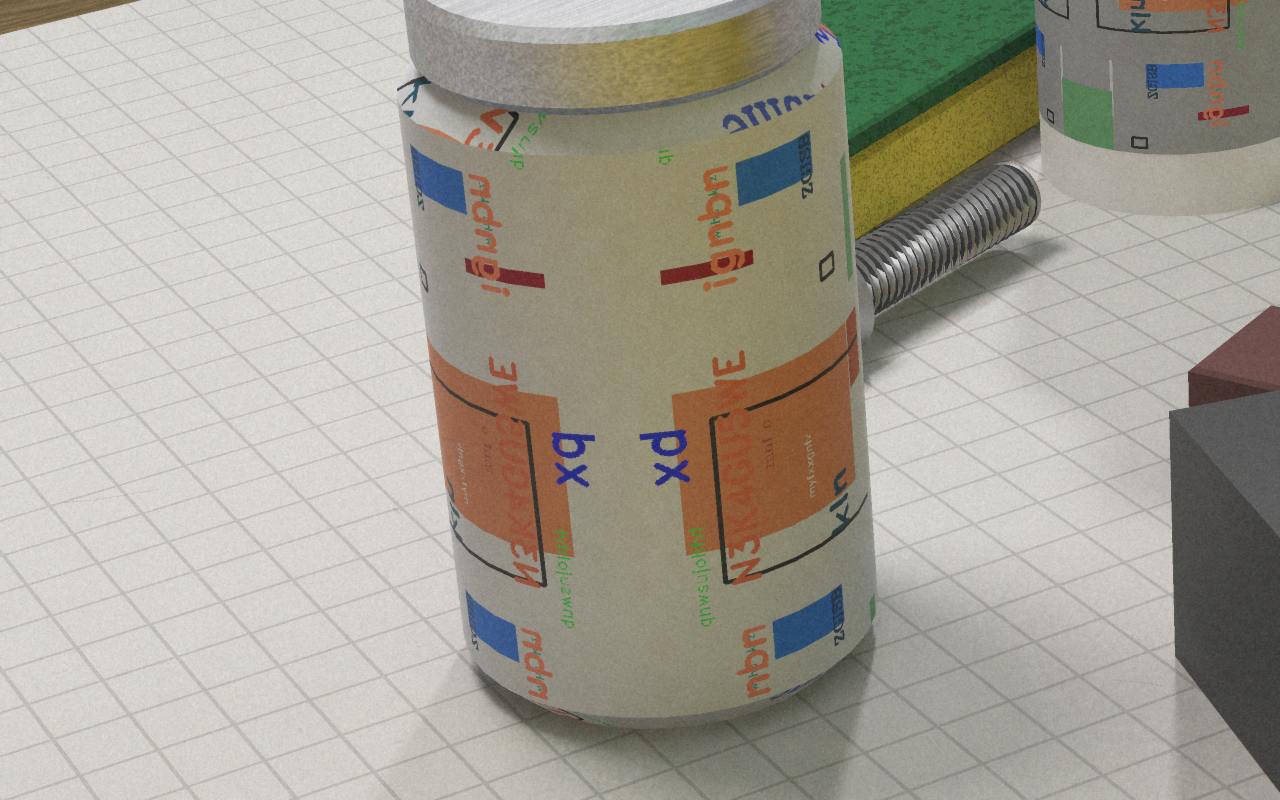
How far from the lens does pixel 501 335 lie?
600 millimetres

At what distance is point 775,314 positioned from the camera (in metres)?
0.599

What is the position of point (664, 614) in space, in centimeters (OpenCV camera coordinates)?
(0.4, 3.7, 61.5)

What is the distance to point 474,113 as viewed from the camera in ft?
1.930

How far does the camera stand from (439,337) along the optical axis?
616mm

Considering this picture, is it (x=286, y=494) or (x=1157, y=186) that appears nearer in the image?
(x=286, y=494)

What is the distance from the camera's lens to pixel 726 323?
0.594m

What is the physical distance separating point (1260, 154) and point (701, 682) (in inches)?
9.73

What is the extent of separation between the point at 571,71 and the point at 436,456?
0.572 ft

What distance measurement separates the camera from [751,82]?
58.7 cm

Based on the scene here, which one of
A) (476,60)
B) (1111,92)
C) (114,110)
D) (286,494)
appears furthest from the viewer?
(114,110)

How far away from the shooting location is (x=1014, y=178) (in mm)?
790

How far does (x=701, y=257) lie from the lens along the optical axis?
0.587 meters

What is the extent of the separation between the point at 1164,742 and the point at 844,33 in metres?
0.284

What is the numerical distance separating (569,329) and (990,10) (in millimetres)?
295

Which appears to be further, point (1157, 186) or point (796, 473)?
point (1157, 186)

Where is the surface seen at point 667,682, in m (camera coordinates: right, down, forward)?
(0.005, 0.049, 0.621)

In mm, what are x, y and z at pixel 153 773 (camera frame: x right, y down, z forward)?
(-85, 66, 633)

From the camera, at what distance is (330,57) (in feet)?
3.109

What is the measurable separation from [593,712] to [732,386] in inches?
2.63

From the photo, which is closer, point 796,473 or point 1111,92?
point 796,473

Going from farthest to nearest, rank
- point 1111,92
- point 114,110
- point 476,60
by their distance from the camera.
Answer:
point 114,110 > point 1111,92 > point 476,60

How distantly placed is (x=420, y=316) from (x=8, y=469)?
0.334ft
